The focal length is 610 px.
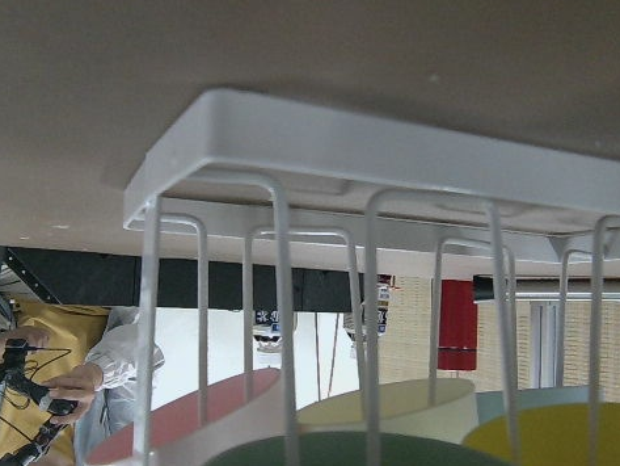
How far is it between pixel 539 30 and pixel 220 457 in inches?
4.42

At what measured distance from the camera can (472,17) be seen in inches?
3.44

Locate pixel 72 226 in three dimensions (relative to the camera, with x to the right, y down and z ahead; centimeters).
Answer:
(-13.5, -0.4, 34.8)

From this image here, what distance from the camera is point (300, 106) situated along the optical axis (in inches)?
4.89

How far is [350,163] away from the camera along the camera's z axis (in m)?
0.128

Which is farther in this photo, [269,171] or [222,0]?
[269,171]

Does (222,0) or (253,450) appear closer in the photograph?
(222,0)

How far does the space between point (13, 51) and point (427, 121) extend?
81 millimetres

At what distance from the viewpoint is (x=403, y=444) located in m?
0.161

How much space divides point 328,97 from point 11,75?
6.0 cm

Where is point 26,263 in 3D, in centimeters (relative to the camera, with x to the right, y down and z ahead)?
(-23.5, 2.5, 50.7)

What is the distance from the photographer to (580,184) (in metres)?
0.154

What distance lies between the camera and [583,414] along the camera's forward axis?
0.191 metres

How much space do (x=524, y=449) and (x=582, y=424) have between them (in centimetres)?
2.0

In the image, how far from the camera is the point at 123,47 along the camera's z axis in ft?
0.334

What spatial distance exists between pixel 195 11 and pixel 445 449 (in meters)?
0.121

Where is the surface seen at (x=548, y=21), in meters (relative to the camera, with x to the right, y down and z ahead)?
(0.034, -0.030, 0.088)

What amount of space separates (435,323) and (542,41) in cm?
17.9

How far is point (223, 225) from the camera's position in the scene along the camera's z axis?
0.809 ft

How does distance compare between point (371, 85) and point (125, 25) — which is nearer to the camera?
point (125, 25)

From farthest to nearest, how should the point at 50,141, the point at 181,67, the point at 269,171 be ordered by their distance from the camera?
the point at 269,171
the point at 50,141
the point at 181,67

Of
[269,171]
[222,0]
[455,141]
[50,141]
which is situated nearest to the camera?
[222,0]

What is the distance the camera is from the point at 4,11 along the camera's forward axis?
0.091 m
